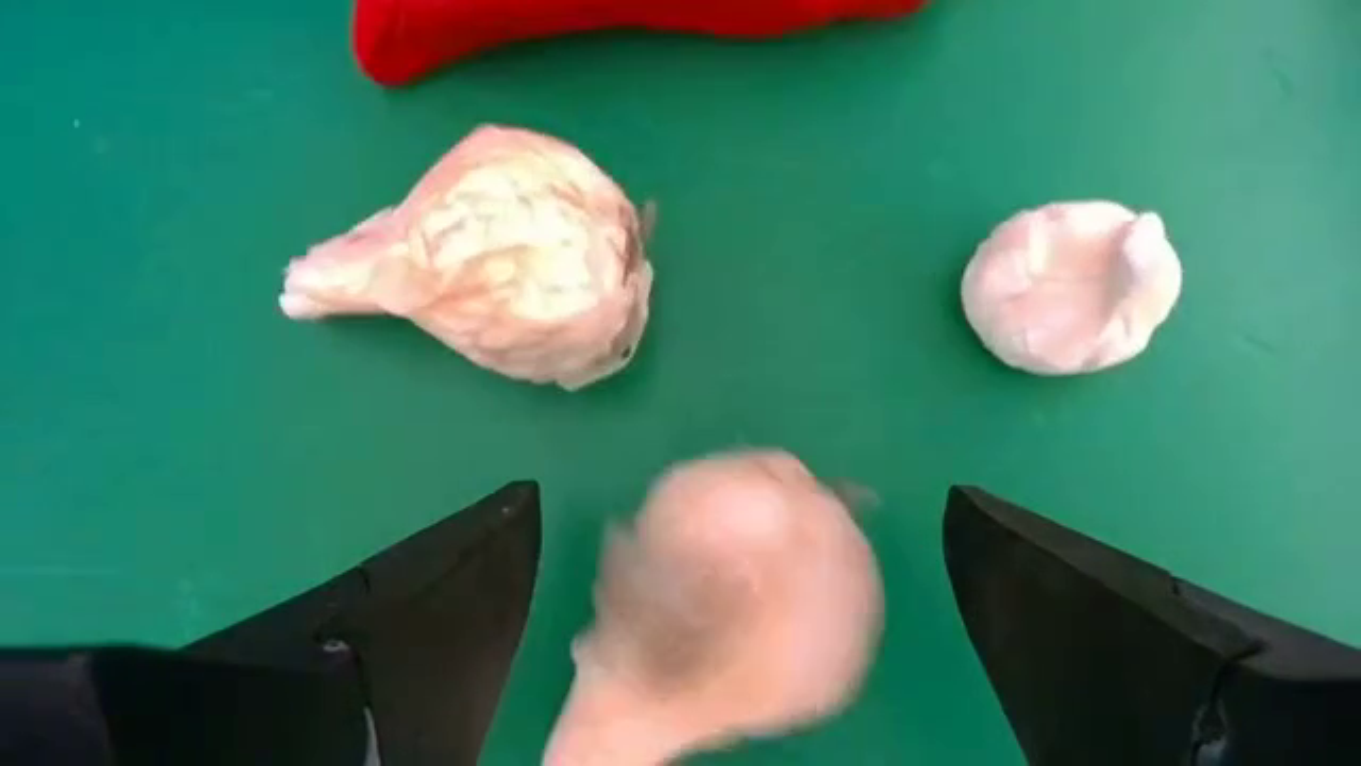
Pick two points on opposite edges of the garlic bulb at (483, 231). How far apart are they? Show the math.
Actual size ≈ 3.8 cm
Endpoints: (453, 345), (512, 128)
Size in the image = √((512 − 453)² + (345 − 128)²) = 225 px
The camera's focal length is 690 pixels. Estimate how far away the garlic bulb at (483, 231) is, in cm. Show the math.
Distance from the camera = focal length × actual size ÷ size in the image = 690 × 3.8 ÷ 225 = 11.7 cm
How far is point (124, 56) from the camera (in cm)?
15.8
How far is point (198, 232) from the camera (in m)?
0.15
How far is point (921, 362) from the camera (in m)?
0.14
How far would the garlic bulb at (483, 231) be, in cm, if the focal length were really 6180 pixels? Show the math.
Distance from the camera = focal length × actual size ÷ size in the image = 6180 × 3.8 ÷ 225 = 104.4 cm
